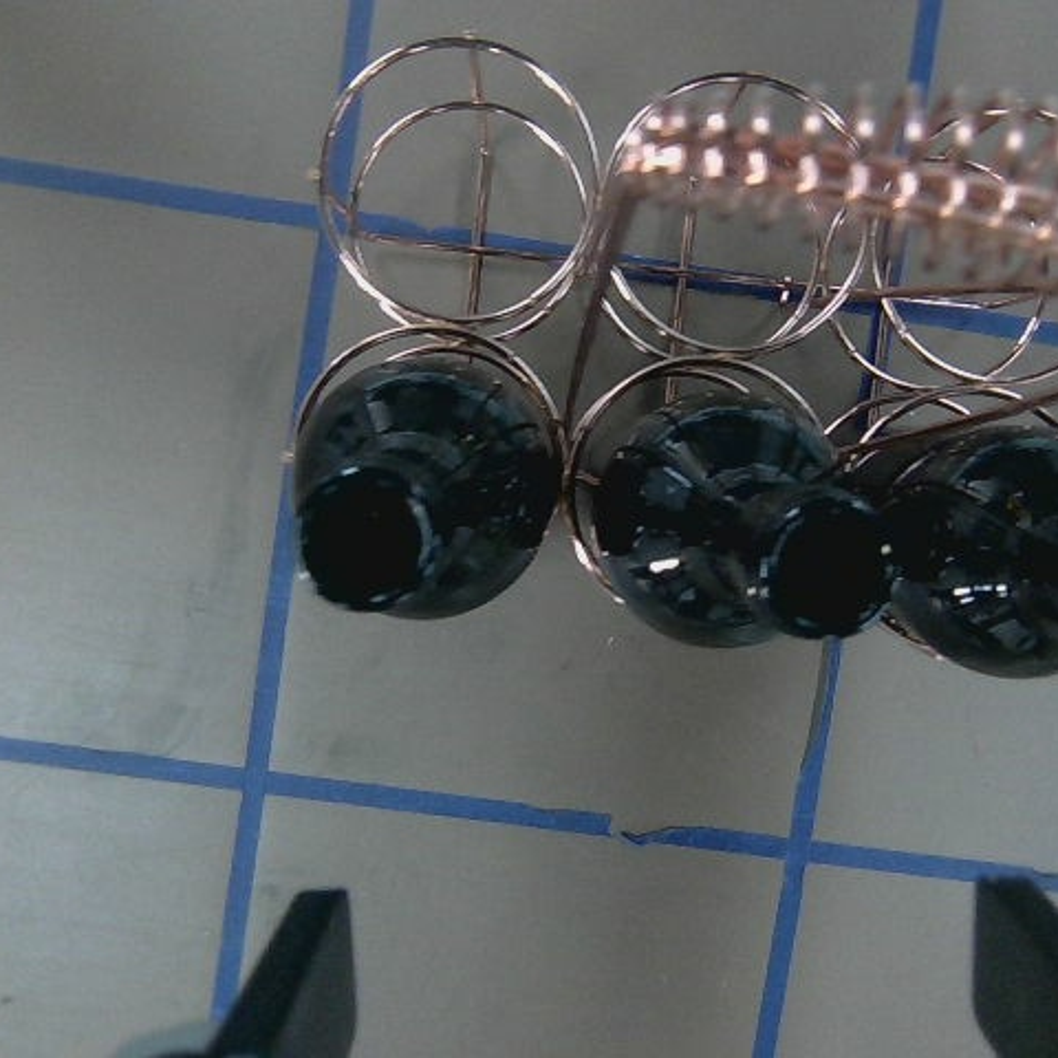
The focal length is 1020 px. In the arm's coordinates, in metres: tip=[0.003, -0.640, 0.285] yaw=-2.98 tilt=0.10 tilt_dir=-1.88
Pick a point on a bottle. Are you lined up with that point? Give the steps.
Bottle: pixel (426, 479)
Where the gripper would land: (581, 662)
Offset right in the image ≈ -0.037 m
Offset up in the image ≈ 0.069 m
Image right, in the arm's axes = (cos(yaw), sin(yaw)) = (cos(-2.98), sin(-2.98)) = (-0.987, -0.161)
Image up, in the arm's axes = (-sin(yaw), cos(yaw)) = (0.161, -0.987)
Move = offset right × image right + offset up × image up = -0.037 × (-0.987, -0.161) + 0.069 × (0.161, -0.987) = (0.048, -0.062) m
Goal = tip + move = (0.003, -0.640) + (0.048, -0.062) = (0.051, -0.702) m
Distance to move = √(0.048² + (-0.062)²) = 0.078 m
Lined up (within 0.02 m)? 0.078 ≥ 0.02, so no
